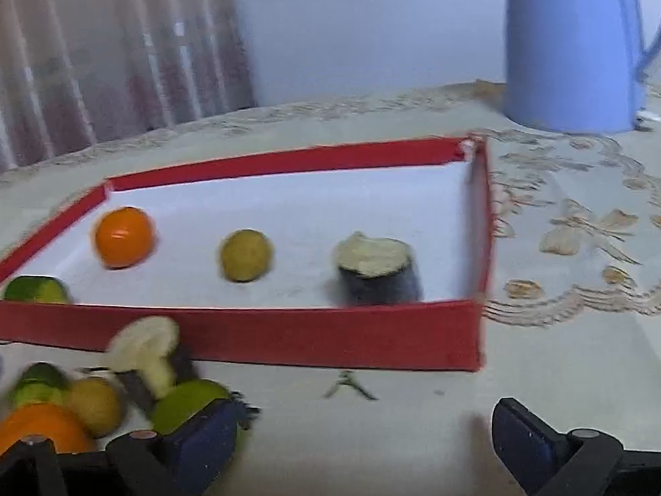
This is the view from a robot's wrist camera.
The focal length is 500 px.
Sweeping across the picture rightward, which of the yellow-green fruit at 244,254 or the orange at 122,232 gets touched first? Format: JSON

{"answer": "the orange"}

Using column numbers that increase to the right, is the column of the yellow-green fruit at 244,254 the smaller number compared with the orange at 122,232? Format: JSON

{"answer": "no"}

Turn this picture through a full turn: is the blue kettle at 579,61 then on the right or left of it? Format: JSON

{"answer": "right"}

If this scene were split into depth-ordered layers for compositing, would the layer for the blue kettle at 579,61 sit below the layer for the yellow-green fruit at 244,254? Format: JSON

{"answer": "yes"}

